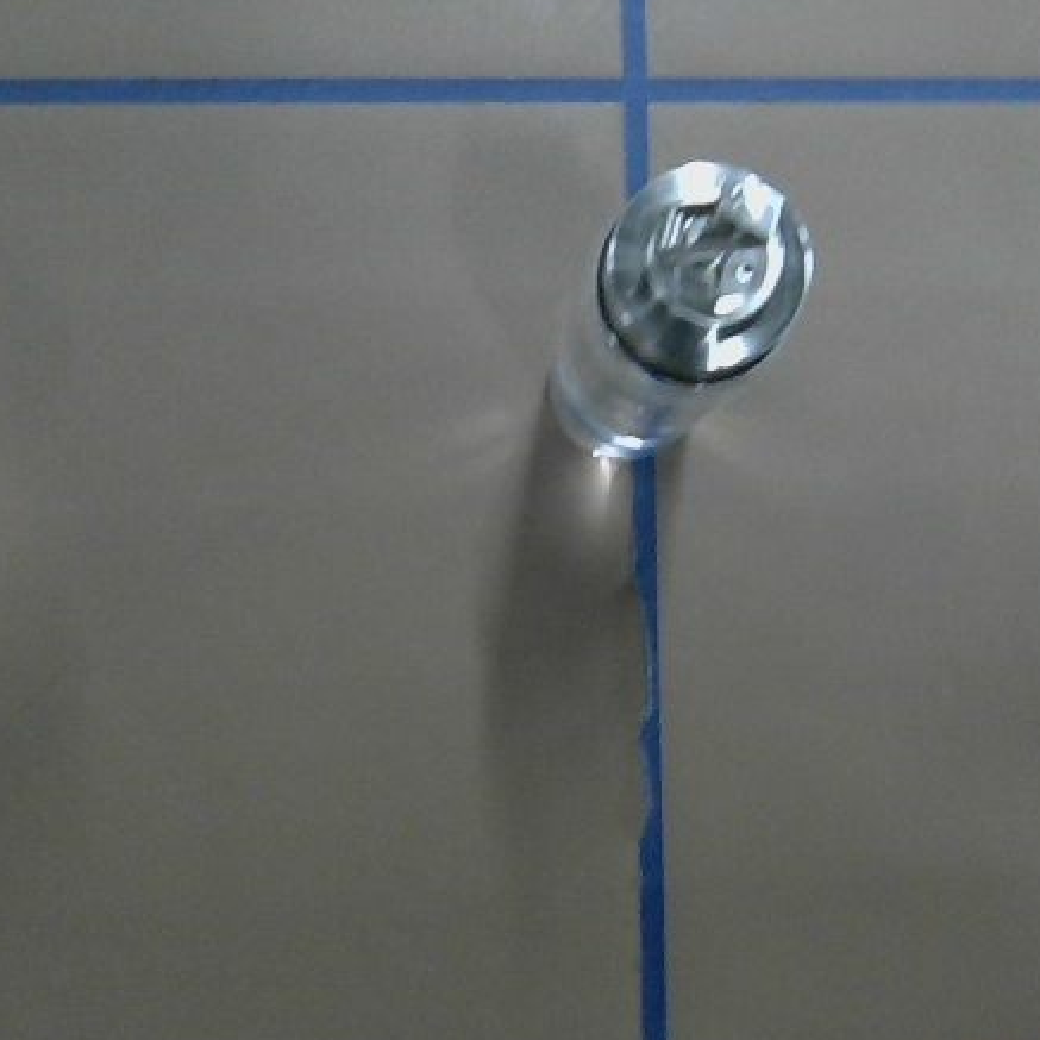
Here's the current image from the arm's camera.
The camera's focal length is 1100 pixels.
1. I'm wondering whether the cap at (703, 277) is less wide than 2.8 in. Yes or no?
yes
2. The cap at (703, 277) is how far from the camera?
about 11.1 in
